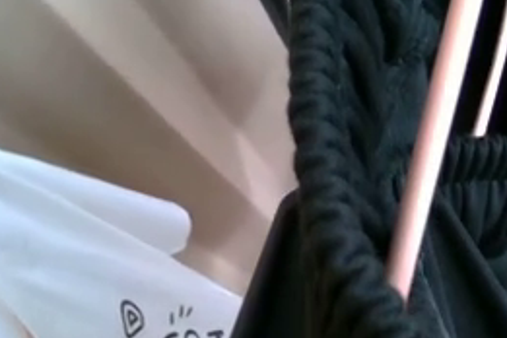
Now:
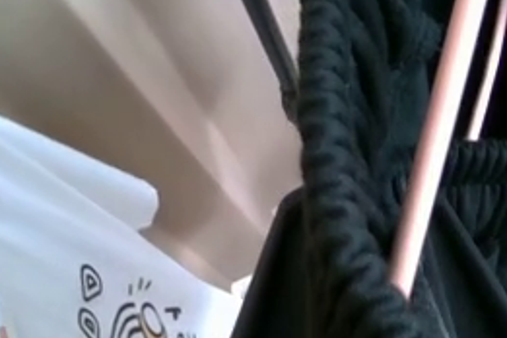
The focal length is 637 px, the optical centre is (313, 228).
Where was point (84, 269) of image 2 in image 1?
[124, 305]
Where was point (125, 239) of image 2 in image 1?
[161, 267]
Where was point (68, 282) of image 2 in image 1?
[110, 321]
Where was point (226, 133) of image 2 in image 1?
[257, 144]
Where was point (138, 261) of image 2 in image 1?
[177, 287]
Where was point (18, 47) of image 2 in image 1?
[38, 77]
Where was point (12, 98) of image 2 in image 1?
[37, 129]
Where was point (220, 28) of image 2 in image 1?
[240, 35]
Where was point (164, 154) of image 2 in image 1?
[193, 169]
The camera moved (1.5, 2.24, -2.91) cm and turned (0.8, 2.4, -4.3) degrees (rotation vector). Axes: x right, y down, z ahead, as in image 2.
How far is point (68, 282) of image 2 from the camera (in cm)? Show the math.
Same point in image 1: (110, 321)
Lens distortion: small
Without the rotation = (110, 321) rotated by (-0.8, -2.4, 4.3) degrees = (73, 315)
Parallax in y = 315 - 282 = 33 px
Pixels from centre = 315 - 228 = 87 px
Depth = (focal length × move down - pixels from centre × move ahead) / parallax = (637 × 2.24 - 87 × (-2.91)) / 33 = (1426.88 - (-253.17)) / 33 = 1680.05 / 33 = 50.9 cm
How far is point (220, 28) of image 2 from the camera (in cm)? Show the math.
Same point in image 1: (240, 35)
Lens distortion: small
Without the rotation = (240, 35) rotated by (-0.8, -2.4, 4.3) degrees = (228, 38)
Parallax in y = 38 - 28 = 10 px
Pixels from centre = 38 - 228 = -190 px
Depth = (focal length × move down - pixels from centre × move ahead) / parallax = (637 × 2.24 - (-190) × (-2.91)) / 10 = (1426.88 - 552.9) / 10 = 873.98 / 10 = 87.4 cm
